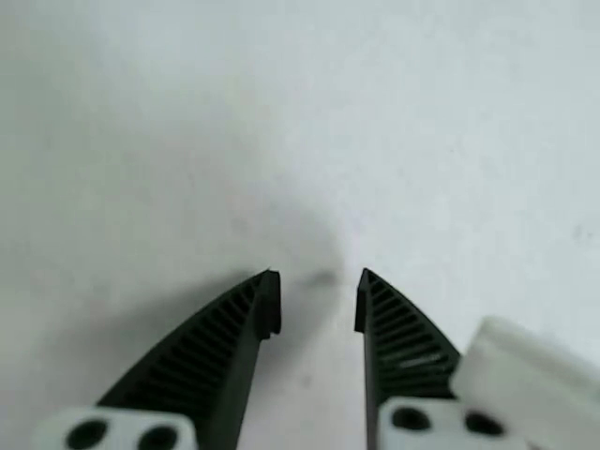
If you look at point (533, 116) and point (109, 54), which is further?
point (533, 116)

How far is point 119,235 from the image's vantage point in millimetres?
124

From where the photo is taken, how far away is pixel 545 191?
15.8 centimetres

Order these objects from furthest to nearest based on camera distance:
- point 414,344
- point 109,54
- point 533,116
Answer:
point 533,116, point 109,54, point 414,344

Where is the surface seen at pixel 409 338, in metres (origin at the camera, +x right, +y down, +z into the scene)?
(0.025, 0.026, 0.098)

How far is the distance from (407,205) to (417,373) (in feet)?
0.23

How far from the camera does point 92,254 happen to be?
0.12 m

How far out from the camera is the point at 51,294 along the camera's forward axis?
12.0 cm

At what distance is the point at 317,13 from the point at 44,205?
0.327ft

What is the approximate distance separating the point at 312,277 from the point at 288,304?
12mm

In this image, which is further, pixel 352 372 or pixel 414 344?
pixel 352 372

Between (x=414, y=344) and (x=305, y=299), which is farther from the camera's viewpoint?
(x=305, y=299)

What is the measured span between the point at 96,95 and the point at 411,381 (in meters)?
0.11

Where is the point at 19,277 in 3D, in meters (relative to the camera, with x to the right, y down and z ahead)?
(-0.078, 0.015, 0.118)

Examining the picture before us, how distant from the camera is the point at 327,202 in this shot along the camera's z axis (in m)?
0.14

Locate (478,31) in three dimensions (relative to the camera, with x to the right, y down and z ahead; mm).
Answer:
(62, -67, 147)

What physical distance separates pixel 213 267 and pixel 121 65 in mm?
65

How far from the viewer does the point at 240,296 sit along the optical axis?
11.7 centimetres

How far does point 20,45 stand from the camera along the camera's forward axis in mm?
117

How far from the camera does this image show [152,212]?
0.13 meters

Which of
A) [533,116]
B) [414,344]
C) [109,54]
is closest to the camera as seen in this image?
[414,344]

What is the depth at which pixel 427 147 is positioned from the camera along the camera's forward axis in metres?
0.15

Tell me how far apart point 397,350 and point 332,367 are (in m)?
0.05
